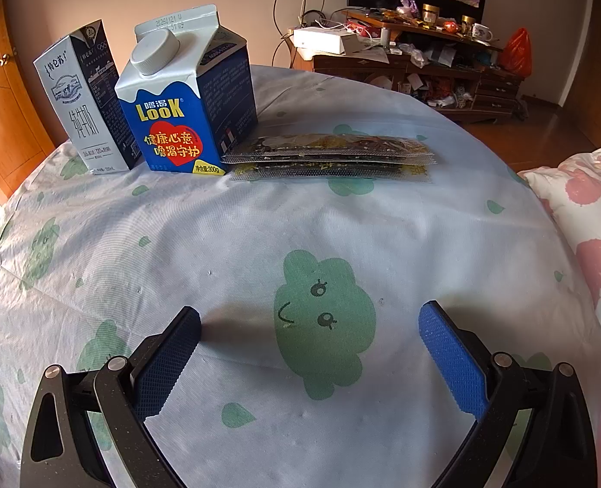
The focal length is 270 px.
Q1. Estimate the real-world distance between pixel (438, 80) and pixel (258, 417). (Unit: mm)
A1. 1586 millimetres

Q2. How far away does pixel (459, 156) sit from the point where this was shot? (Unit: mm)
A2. 162 millimetres

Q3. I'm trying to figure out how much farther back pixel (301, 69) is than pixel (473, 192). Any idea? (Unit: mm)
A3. 902 millimetres

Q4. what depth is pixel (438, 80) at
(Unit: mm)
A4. 1102 millimetres

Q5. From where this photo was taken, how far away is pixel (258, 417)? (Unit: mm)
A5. 90 millimetres

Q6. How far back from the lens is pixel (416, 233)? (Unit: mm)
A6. 130 millimetres

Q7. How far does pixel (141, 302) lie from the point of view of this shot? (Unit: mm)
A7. 121 millimetres

